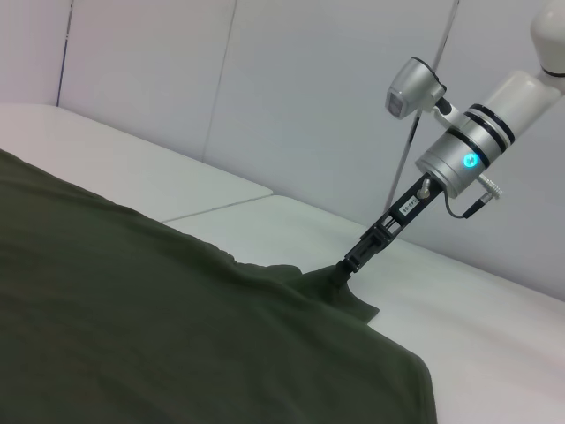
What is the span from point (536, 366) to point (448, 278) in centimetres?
21.1

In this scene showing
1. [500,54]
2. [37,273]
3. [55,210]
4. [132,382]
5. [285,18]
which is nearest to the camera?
[132,382]

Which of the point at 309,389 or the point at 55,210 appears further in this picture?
the point at 55,210

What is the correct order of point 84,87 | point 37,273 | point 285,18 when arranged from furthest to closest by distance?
1. point 84,87
2. point 285,18
3. point 37,273

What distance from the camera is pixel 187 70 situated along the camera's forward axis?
1.013 m

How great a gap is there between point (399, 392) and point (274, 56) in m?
0.656

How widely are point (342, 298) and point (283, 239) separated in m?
0.177

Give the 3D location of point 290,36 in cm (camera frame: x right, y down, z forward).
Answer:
(2.3, -30.2, 91.2)

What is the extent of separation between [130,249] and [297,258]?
21.3 centimetres

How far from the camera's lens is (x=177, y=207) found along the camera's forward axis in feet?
2.440

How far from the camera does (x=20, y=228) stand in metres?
0.550

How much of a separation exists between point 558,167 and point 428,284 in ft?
0.863

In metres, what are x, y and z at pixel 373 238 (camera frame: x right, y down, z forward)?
(0.102, 0.024, 0.565)

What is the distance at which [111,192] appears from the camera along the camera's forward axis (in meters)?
0.729

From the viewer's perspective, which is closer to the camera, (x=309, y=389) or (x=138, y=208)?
(x=309, y=389)

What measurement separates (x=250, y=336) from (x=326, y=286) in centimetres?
14.1

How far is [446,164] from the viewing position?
0.538m

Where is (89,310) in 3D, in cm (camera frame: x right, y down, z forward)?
(-15.0, 7.7, 43.6)

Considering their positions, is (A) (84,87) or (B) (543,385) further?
(A) (84,87)

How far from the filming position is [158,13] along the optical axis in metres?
1.018

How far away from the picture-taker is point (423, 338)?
21.61 inches

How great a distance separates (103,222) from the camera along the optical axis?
0.621m

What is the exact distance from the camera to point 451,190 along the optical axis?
1.779 ft
